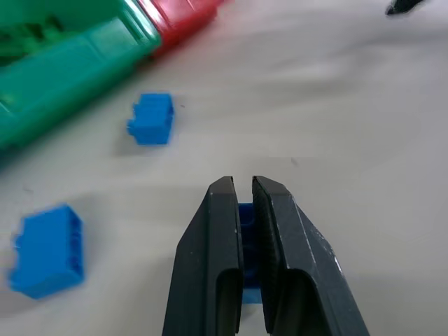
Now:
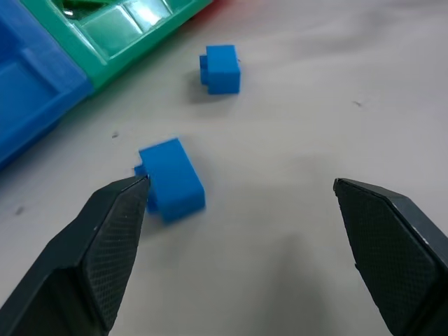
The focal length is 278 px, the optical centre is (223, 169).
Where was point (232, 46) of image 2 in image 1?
[168, 94]
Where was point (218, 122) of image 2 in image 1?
[136, 179]
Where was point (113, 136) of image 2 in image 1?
[25, 190]
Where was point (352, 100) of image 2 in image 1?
[291, 157]
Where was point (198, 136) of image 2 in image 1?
[108, 195]
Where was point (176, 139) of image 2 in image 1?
[66, 206]
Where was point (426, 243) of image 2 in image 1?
on the gripper
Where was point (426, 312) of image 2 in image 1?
on the gripper
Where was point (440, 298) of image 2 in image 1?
on the gripper
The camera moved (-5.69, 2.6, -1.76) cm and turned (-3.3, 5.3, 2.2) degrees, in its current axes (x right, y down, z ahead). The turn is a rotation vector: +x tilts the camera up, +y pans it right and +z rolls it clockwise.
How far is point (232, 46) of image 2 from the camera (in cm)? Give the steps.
In image 1: (168, 94)
Lens distortion: small
Corrected for the turn = (168, 94) rotated by (3.3, -5.3, -2.2) degrees = (136, 77)
Parallax in x = 136 − 232 = -96 px
Pixels from centre = 136 − 223 = -87 px
Depth = (focal length × move right − pixels from centre × move ahead) ÷ parallax = (278 × (-5.69) − (-87) × (-1.76)) ÷ (-96) = (-1581.82 − 153.12) ÷ (-96) = -1734.94 ÷ (-96) = 18.1 cm
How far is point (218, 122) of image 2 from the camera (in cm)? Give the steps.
In image 1: (136, 179)
Lens distortion: small
Corrected for the turn = (136, 179) rotated by (3.3, -5.3, -2.2) degrees = (107, 167)
Parallax in x = 107 − 218 = -111 px
Pixels from centre = 107 − 223 = -116 px
Depth = (focal length × move right − pixels from centre × move ahead) ÷ parallax = (278 × (-5.69) − (-116) × (-1.76)) ÷ (-111) = (-1581.82 − 204.16) ÷ (-111) = -1785.98 ÷ (-111) = 16.1 cm
